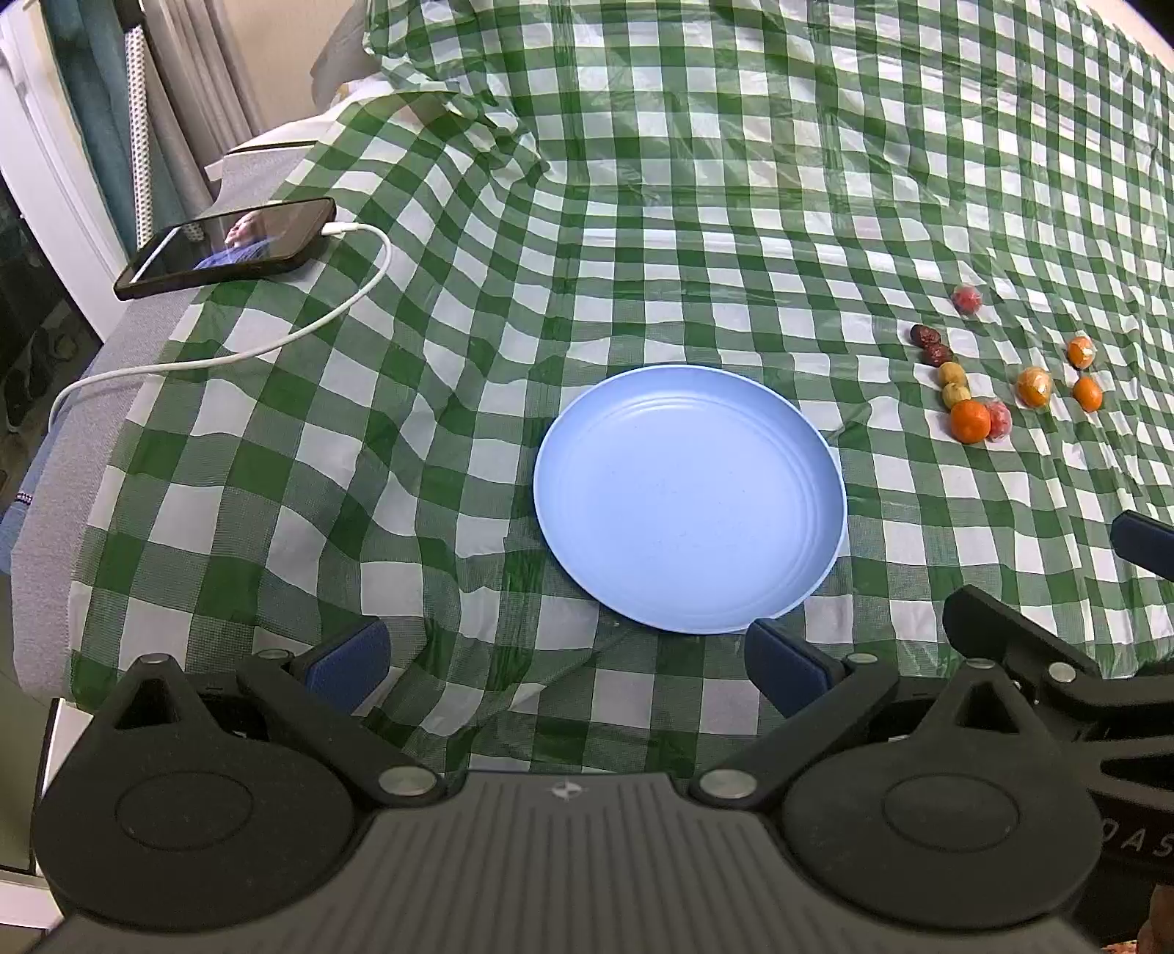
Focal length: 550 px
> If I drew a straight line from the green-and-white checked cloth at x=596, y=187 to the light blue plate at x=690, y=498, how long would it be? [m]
0.413 m
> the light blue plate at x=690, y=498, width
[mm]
198 mm
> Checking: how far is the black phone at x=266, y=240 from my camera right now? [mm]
274 mm
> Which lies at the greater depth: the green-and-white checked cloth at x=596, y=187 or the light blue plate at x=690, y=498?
The green-and-white checked cloth
